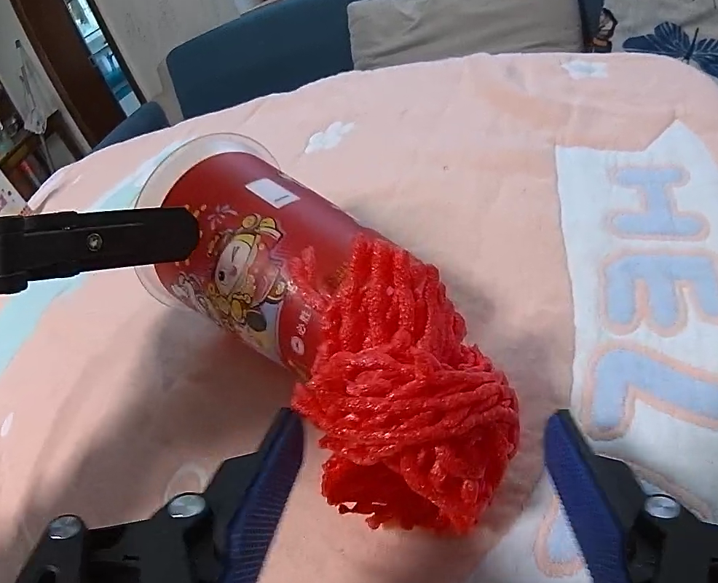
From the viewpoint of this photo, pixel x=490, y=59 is 34.6 cm away.
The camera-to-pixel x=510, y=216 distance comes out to 20.8 cm.
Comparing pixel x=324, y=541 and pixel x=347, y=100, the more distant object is pixel x=347, y=100.
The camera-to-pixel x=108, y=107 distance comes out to 236.0 cm.
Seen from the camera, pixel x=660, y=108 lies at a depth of 22.6 cm.
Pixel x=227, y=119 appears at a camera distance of 49.3 cm.
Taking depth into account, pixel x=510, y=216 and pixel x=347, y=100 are 24.0 cm apart.
